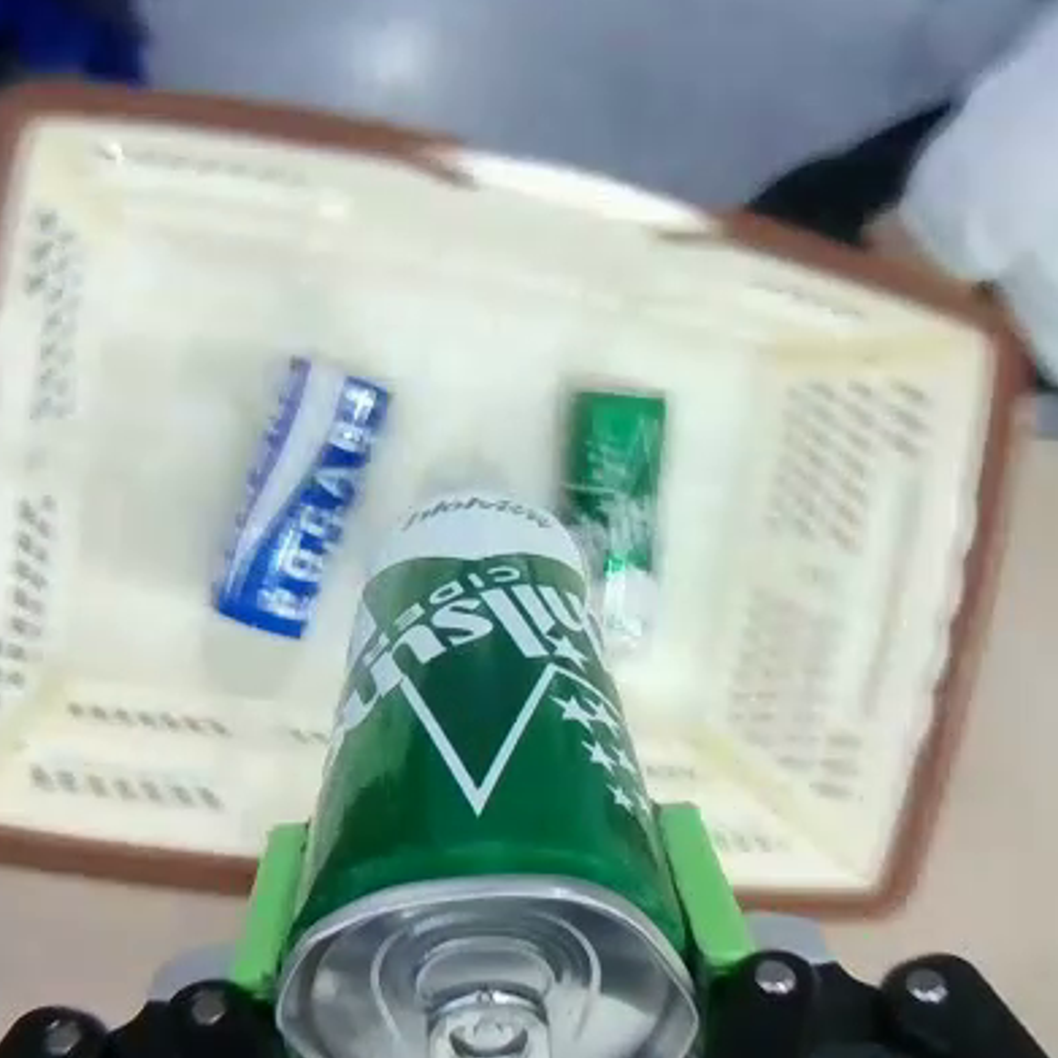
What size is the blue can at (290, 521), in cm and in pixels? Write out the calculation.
True size ≈ 12.5 cm
Edge pixels: (251, 626), (346, 373)
Apparent size = √((346 − 251)² + (626 − 373)²) = 270 px
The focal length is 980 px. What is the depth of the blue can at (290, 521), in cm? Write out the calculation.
Distance = focal length × true size / apparent size = 980 × 12.5 / 270 = 45.4 cm
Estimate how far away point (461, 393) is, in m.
0.500
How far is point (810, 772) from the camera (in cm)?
44.1
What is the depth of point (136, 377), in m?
0.471
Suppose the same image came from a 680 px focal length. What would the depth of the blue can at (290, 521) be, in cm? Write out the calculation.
Distance = focal length × true size / apparent size = 680 × 12.5 / 270 = 31.5 cm
